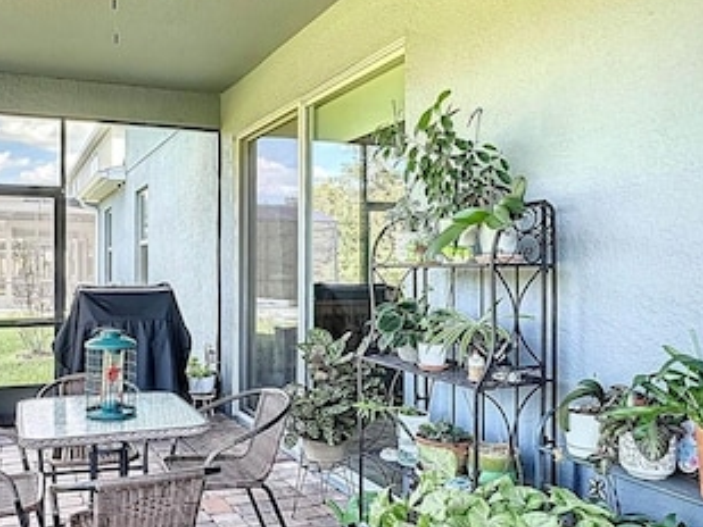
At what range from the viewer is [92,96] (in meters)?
5.47

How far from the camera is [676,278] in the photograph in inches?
87.2

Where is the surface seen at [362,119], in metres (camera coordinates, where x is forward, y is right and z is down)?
(4.26, 0.04, -0.93)

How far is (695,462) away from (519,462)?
90 cm

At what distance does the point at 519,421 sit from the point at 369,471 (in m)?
1.21

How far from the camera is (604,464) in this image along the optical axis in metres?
2.05

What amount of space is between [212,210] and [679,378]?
4.90 meters

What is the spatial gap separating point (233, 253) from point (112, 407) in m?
3.26

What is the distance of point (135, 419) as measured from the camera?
263 cm

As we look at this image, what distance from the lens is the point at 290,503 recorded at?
12.1 ft

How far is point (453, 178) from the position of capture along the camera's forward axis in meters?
2.65

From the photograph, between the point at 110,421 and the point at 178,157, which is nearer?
the point at 110,421

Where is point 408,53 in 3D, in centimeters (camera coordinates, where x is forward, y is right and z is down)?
(351, 27, -110)

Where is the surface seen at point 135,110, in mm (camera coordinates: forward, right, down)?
(5697, -2005, -1399)

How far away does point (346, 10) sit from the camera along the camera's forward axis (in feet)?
13.3

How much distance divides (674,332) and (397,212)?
1.22 m

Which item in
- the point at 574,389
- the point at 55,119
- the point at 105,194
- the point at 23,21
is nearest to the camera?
the point at 574,389

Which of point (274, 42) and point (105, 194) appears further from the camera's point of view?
point (105, 194)

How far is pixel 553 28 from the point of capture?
266cm

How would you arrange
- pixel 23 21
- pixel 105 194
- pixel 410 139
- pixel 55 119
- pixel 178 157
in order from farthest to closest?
pixel 105 194 > pixel 178 157 > pixel 55 119 > pixel 23 21 > pixel 410 139

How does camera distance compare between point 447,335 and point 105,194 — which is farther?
point 105,194

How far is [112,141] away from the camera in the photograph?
957 cm

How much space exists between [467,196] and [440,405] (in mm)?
1128
